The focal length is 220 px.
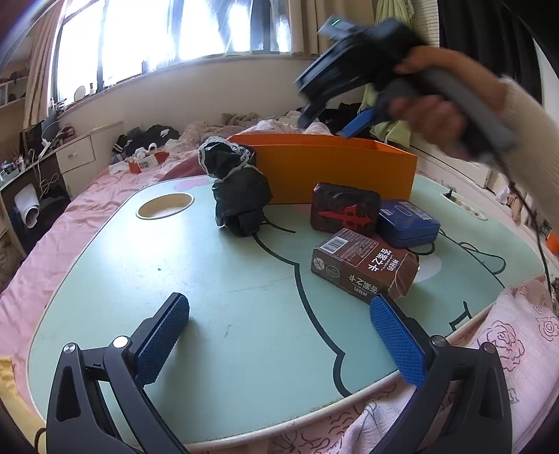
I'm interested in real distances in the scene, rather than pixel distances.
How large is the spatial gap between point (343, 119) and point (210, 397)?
1495mm

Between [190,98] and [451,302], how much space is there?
156.9cm

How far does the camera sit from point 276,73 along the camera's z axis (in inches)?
44.82

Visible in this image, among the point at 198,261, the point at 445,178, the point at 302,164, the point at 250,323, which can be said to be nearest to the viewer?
the point at 250,323

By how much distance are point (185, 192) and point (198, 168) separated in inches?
4.09

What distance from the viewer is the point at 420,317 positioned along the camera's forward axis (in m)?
0.104

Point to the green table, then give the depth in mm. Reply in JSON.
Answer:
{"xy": [210, 279], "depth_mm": 138}

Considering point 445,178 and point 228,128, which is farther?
point 228,128

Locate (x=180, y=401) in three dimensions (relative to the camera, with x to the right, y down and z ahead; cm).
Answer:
(-4.4, 7.7, 6.7)

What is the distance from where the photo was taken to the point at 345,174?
224mm

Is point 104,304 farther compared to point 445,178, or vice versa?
point 445,178

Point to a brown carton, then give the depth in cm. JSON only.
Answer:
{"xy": [363, 265], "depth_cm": 11.9}

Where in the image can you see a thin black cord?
[532,215]

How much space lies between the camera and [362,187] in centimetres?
23.2

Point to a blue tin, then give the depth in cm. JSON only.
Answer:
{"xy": [407, 224], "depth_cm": 16.1}

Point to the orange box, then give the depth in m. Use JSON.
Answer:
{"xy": [332, 175], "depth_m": 0.223}

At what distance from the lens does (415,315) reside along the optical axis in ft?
0.346

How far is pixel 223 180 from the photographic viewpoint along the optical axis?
17.0 cm

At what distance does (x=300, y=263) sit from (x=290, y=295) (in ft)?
0.104

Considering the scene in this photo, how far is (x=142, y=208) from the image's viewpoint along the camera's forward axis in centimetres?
24.2

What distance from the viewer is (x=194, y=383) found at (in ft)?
0.251

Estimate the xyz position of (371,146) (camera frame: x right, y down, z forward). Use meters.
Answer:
(0.165, -0.149, 0.324)
